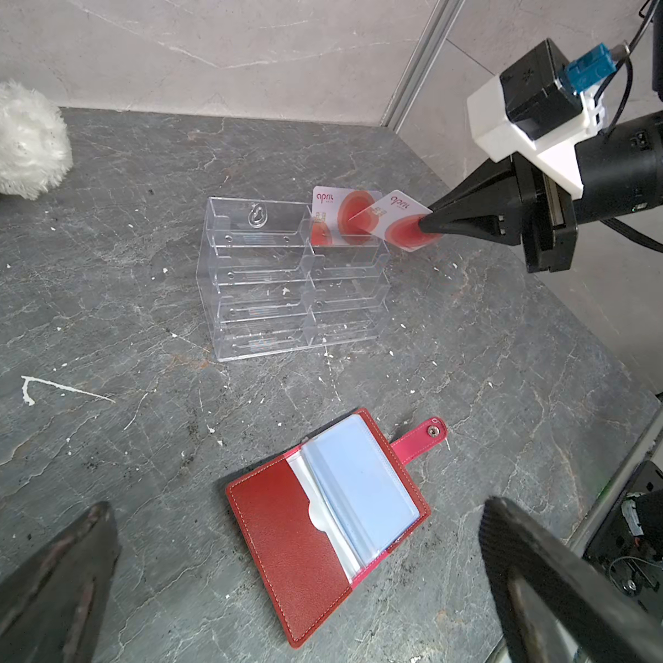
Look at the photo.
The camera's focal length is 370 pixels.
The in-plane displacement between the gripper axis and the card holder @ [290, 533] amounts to 0in to the left and 7in down.
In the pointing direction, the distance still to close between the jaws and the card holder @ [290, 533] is 5in.
